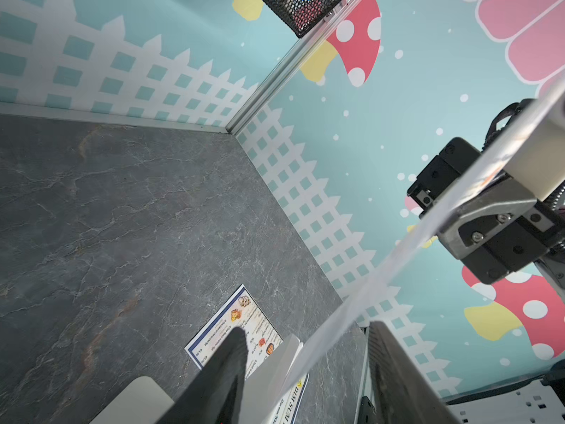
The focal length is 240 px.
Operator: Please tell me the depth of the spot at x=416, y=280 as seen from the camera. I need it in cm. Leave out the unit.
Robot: 63.6
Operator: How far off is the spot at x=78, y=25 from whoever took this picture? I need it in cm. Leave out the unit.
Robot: 33.8
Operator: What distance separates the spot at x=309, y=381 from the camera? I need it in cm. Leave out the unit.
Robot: 45.8
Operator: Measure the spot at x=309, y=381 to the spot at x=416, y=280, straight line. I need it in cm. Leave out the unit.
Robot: 39.1
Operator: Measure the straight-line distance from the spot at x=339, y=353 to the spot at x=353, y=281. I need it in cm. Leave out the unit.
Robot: 21.0
